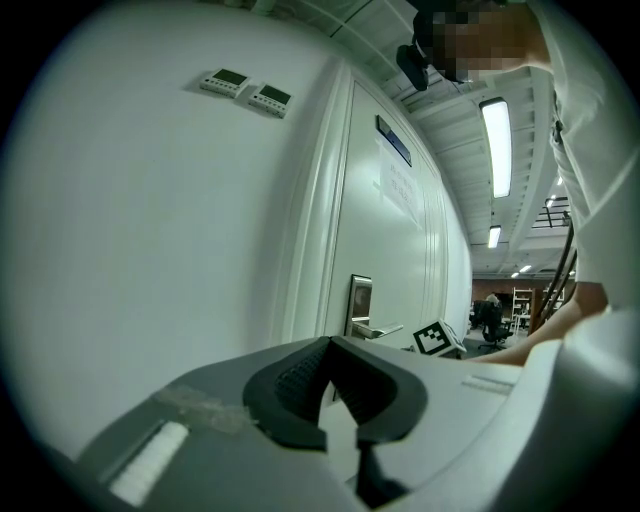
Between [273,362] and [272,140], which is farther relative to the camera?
[272,140]

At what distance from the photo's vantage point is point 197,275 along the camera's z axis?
176 mm

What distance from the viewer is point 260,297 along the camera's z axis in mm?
225

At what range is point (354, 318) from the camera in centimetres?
34.1

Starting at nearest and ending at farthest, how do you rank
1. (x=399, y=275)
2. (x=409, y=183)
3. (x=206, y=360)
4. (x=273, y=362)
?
(x=273, y=362) < (x=206, y=360) < (x=399, y=275) < (x=409, y=183)

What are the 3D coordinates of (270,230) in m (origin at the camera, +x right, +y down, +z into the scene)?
(-0.087, -0.046, 0.240)

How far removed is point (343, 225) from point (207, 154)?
30.0cm

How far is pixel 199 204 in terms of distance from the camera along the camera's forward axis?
0.178 metres

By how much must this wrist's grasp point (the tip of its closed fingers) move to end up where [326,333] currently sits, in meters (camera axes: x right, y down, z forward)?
(-0.001, 0.109, 0.194)

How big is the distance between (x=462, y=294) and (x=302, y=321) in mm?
2373

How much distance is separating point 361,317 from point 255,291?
0.259 m

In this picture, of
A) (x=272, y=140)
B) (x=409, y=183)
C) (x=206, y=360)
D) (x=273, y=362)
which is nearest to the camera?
(x=273, y=362)

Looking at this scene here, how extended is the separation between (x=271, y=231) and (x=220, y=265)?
3.78 inches

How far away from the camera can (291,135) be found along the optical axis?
0.265 m

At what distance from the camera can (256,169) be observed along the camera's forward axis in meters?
0.228

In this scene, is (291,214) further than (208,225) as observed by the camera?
Yes

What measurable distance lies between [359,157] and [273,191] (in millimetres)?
308

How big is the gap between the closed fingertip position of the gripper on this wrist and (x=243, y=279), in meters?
0.166

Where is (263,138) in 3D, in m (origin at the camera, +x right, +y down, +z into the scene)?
(-0.113, -0.228, 0.232)

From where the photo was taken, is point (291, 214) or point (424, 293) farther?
point (424, 293)

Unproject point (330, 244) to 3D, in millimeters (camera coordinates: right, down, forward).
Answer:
(16, -28, 314)

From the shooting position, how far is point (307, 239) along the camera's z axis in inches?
10.49

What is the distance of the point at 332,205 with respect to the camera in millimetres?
321

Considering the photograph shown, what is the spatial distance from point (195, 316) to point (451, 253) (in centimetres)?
159.1

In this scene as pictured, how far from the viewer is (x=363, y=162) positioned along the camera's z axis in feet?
1.331

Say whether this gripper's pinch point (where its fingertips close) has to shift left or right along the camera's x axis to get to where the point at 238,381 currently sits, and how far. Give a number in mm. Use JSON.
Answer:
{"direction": "left", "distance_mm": 42}

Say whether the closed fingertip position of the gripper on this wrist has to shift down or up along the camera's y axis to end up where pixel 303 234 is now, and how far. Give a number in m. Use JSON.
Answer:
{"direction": "up", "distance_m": 0.093}
